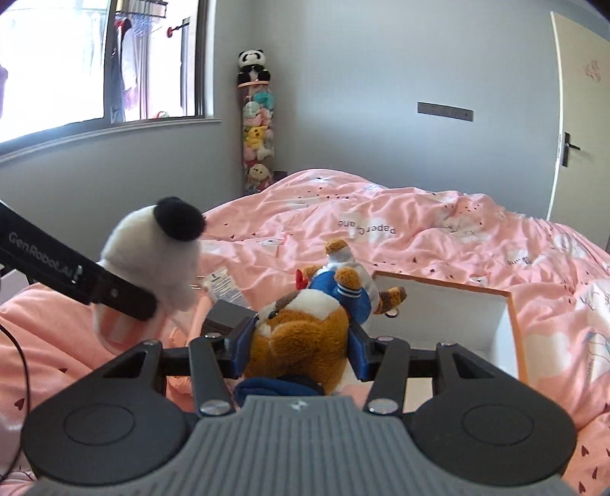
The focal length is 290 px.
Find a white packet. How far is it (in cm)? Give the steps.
Location: (223, 286)
Edge pixels: (215, 301), (237, 286)
Span in pixels = √((237 − 215)² + (301 − 286)²) = 27 px
Physical span ≈ 4.5 cm
Depth = focal length × physical span / span in pixels = 290 × 4.5 / 27 = 48.3 cm
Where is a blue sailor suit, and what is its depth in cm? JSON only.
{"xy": [359, 305], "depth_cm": 14.7}
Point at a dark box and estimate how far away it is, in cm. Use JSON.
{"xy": [225, 317], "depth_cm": 39.0}
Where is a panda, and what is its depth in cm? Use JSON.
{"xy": [153, 252], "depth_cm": 16.0}
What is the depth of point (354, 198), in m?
1.103
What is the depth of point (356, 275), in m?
0.149
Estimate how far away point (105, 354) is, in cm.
28.2
